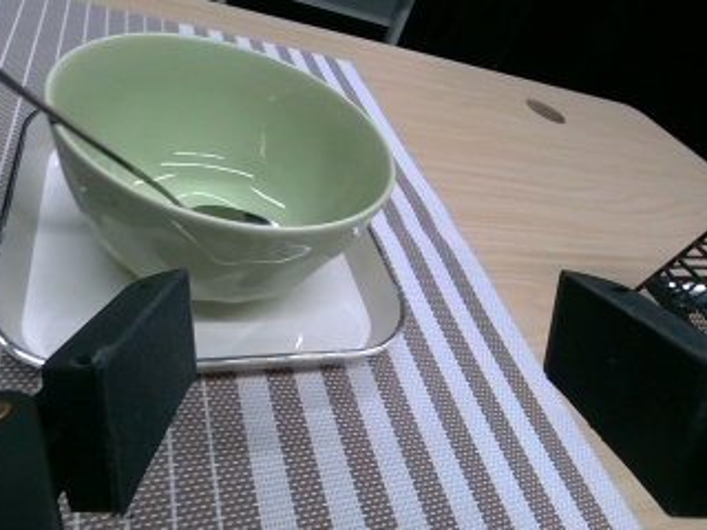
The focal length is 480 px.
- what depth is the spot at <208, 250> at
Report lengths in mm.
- roughly 137 mm
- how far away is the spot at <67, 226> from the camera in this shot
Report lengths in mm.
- roughly 190 mm
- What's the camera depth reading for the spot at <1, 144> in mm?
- roughly 211 mm
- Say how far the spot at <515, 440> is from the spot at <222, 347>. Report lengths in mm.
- roughly 127 mm
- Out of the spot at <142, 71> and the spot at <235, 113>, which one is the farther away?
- the spot at <235, 113>
